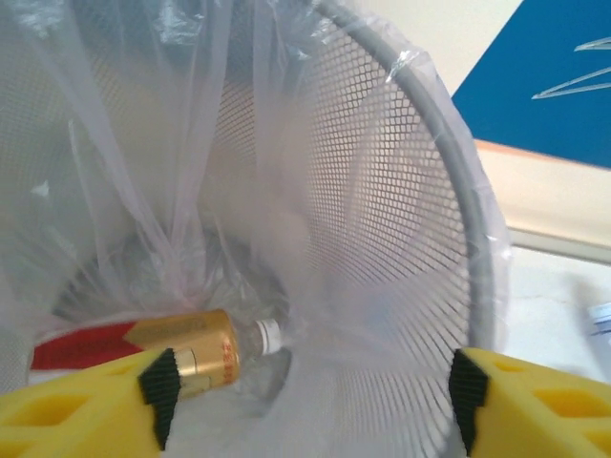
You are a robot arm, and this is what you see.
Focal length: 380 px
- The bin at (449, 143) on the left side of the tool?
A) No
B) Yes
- A)
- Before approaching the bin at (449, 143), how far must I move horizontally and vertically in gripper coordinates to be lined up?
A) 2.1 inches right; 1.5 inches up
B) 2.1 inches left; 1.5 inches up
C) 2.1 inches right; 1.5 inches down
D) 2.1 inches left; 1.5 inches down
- A)
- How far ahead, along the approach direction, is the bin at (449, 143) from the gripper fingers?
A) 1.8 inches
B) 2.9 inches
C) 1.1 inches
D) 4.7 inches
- B)
